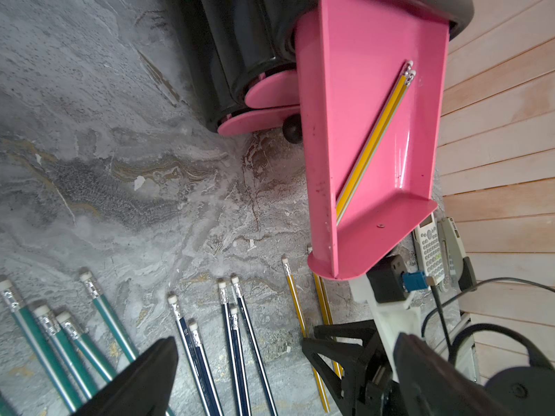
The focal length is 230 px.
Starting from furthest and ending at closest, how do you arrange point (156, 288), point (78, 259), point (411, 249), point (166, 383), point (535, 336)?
point (535, 336), point (411, 249), point (156, 288), point (78, 259), point (166, 383)

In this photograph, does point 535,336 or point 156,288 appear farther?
point 535,336

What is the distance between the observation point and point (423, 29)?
20.9cm

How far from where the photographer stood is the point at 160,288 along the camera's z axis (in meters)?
0.202

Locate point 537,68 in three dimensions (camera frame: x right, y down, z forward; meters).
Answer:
(0.508, -0.254, 0.437)

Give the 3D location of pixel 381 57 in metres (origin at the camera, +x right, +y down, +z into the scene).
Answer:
(0.087, -0.117, 0.192)

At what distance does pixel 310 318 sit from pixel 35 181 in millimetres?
281

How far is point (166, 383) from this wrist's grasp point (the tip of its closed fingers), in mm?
47

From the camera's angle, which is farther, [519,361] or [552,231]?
[519,361]

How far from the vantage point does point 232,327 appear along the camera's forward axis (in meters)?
0.227

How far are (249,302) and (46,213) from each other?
0.581ft

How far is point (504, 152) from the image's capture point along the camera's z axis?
486 millimetres

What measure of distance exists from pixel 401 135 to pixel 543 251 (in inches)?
19.34

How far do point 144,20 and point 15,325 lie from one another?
0.804 ft

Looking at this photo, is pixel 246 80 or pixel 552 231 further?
pixel 552 231

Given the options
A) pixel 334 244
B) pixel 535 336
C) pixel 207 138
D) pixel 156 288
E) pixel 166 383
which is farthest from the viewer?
pixel 535 336

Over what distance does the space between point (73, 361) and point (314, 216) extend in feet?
0.628

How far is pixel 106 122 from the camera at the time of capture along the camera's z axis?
19.5 cm

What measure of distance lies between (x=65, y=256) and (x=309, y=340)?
0.237 meters

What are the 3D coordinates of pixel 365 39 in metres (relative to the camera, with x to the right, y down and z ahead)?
(0.067, -0.119, 0.176)

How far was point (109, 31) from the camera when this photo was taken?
0.669ft

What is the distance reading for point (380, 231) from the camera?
0.209 meters

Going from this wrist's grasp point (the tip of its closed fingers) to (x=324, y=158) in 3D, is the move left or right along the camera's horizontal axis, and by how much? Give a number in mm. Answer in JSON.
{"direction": "right", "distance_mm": 24}

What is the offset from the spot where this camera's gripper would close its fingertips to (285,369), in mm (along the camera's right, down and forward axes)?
(5, 118, 163)

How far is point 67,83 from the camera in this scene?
0.607ft

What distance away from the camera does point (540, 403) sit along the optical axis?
0.360 feet

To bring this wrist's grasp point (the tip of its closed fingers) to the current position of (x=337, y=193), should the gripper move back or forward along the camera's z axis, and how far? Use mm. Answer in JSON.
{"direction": "forward", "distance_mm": 98}
